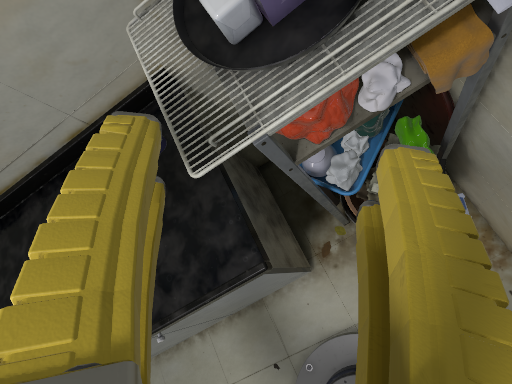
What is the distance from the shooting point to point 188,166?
1.617ft

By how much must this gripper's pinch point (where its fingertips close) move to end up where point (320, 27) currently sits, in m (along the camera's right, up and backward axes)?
(0.083, 0.217, -0.307)

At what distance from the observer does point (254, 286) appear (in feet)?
3.145

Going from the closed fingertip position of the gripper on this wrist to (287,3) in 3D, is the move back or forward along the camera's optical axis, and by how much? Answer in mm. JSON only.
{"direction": "forward", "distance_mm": 313}

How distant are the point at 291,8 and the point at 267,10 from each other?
0.133 ft

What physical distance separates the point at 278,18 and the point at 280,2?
0.078ft

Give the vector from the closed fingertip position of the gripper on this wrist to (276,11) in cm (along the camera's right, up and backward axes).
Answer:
(2.4, 24.4, -31.6)

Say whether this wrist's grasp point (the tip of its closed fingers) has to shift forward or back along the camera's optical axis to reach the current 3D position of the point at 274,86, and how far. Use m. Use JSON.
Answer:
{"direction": "forward", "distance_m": 0.321}

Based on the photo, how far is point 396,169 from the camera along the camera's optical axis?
122mm

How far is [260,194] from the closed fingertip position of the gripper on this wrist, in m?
1.157

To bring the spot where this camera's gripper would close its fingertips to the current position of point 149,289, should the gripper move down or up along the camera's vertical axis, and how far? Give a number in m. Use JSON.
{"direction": "down", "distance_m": 0.037}

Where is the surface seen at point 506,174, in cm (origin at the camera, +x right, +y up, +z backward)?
(63.8, 4.5, -84.9)

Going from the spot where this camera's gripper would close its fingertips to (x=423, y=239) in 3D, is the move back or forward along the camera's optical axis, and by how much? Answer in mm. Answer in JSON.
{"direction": "back", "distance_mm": 55}

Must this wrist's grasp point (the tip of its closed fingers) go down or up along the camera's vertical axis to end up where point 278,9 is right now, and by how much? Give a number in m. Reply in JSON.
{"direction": "up", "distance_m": 0.246}

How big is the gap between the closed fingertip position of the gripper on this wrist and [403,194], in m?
0.058

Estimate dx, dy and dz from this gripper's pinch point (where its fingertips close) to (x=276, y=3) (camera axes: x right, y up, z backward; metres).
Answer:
(0.023, 0.249, -0.305)

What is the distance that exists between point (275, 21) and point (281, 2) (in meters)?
0.027

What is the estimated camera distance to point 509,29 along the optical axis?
0.506m

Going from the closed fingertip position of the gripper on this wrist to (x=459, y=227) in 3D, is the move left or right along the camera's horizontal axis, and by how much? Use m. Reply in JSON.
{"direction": "right", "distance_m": 0.054}

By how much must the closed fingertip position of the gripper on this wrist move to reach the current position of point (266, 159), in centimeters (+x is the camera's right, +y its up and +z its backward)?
(4.3, 14.2, -137.9)
